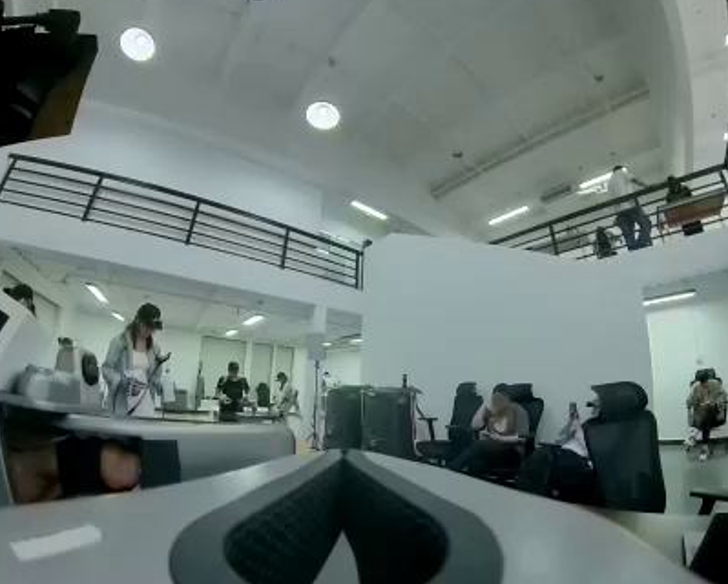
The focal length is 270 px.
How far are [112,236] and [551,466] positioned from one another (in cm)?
536.5

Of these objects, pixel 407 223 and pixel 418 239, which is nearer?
pixel 418 239

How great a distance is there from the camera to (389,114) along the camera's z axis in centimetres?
526.3

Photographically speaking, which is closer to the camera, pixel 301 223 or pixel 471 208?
pixel 301 223

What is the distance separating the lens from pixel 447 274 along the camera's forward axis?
3.671 m

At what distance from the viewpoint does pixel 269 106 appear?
5.050 meters

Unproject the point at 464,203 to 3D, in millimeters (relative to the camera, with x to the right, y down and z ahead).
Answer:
(2907, -2594, 7681)

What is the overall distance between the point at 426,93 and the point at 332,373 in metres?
7.778

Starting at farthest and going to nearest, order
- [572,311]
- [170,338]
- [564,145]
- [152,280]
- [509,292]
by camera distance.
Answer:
[170,338] > [564,145] > [152,280] > [509,292] > [572,311]

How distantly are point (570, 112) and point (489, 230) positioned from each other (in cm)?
417.1

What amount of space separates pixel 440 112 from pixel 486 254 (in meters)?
3.737

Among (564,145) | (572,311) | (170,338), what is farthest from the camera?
(170,338)

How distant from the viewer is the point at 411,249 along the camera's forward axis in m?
4.424

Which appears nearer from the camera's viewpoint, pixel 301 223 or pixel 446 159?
pixel 301 223

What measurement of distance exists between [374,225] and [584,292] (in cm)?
597.8

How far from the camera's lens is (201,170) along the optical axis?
14.226ft

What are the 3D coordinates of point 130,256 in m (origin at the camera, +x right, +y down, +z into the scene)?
(-3.181, -0.548, 3.083)

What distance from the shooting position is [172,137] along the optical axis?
416.1 centimetres

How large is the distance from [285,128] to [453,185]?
4423mm

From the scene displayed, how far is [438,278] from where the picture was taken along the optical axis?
3792mm

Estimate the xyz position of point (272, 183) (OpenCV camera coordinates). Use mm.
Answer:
(-1774, -2160, 5132)

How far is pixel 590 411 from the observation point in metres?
1.892

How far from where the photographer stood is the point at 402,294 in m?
4.284
